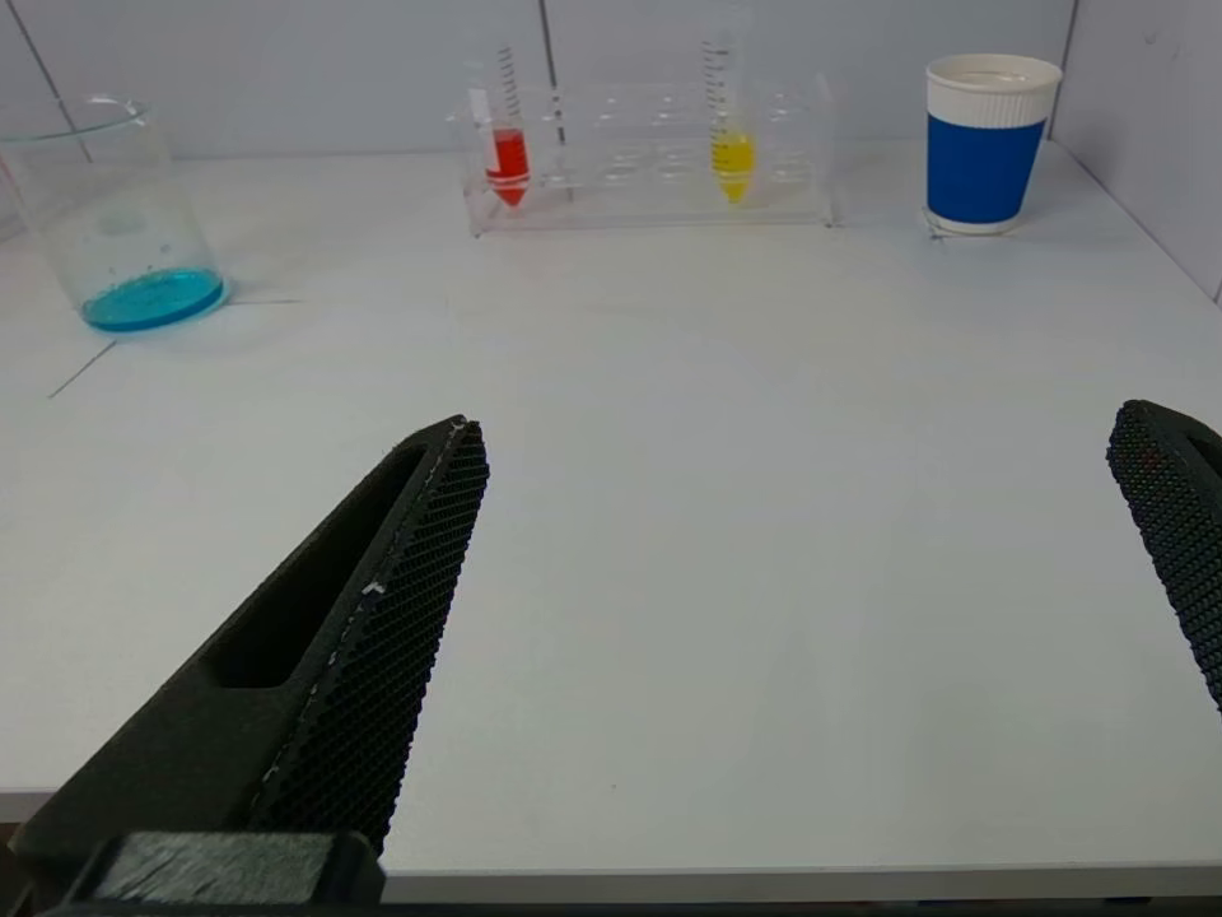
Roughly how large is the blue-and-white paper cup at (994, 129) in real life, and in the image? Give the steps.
Actual span ≈ 10.8 cm
Endpoints: (994, 54), (994, 232)
Span in pixels = 232 - 54 = 178 px
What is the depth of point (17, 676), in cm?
26.3
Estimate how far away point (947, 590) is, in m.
0.284
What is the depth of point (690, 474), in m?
0.336
